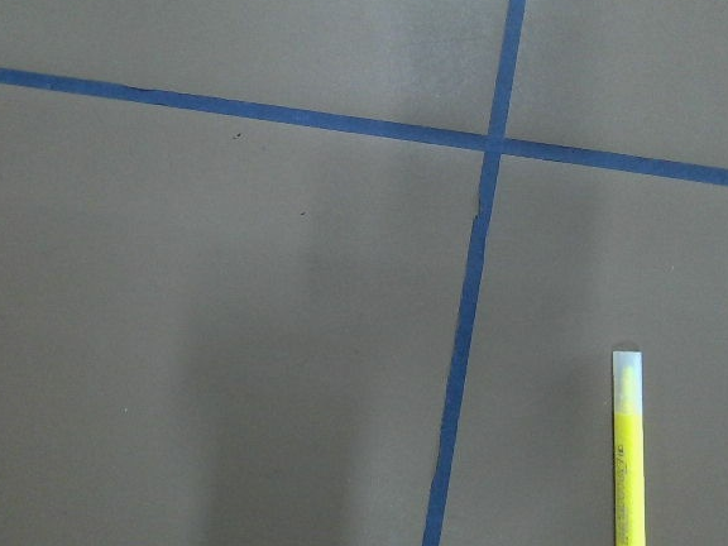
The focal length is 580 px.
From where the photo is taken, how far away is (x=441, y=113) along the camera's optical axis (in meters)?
0.366

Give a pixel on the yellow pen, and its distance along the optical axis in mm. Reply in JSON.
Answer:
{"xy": [628, 469], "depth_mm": 335}

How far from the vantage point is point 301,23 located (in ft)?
1.238

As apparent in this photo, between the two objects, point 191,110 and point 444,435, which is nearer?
point 444,435

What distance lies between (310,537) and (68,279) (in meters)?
0.220

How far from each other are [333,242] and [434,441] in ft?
0.446

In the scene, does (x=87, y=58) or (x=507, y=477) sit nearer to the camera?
(x=507, y=477)

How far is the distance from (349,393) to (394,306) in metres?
0.060

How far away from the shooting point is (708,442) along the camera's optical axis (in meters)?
0.337

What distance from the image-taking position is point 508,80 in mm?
364

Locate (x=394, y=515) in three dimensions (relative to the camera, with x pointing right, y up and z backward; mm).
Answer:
(18, -145, -347)

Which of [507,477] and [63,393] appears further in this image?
[63,393]

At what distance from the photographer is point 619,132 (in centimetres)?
35.7

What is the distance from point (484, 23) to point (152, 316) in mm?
278

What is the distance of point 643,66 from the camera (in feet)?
1.178

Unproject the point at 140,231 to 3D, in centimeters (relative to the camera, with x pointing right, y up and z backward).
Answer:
(-14.1, 2.6, -37.3)

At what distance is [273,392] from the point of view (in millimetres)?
358

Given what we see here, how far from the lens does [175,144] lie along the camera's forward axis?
1.234 ft
